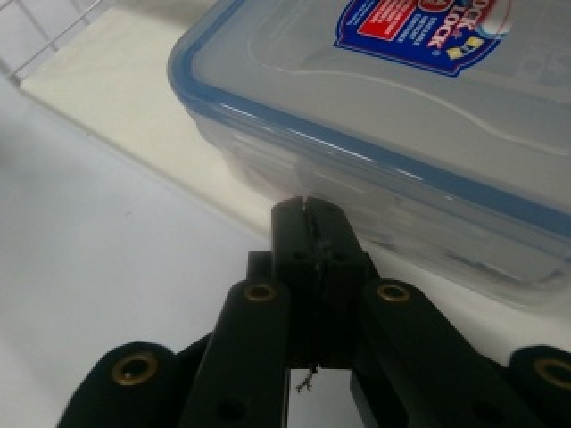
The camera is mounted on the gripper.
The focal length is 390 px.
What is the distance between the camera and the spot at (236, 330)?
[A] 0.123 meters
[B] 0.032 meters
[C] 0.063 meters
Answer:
[C]
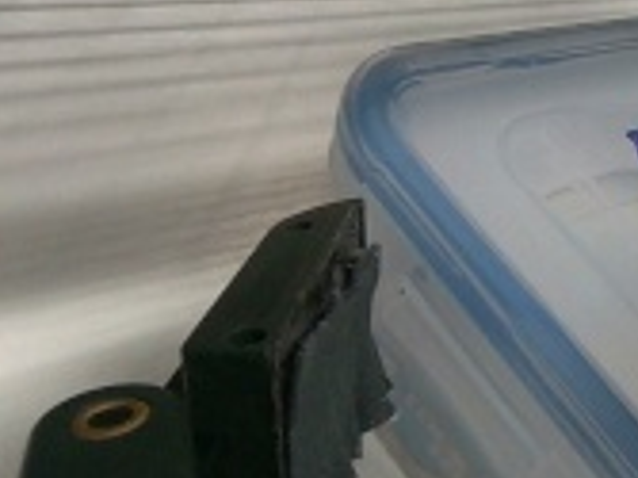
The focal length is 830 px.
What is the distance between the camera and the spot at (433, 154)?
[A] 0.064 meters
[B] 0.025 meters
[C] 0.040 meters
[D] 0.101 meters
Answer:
[D]
